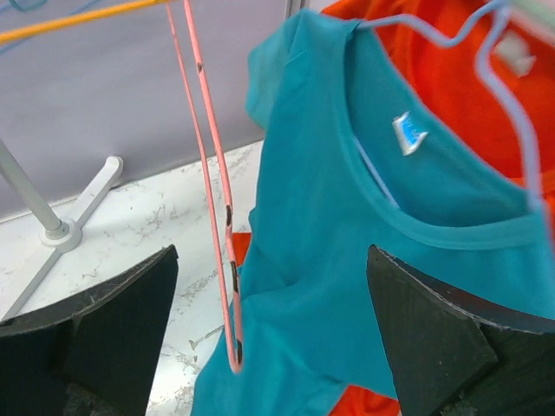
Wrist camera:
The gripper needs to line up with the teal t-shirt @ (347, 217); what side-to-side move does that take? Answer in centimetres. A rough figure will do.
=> 7 centimetres right, roughly.
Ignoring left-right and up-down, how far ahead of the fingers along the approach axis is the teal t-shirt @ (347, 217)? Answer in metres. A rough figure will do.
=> 0.12 metres forward.
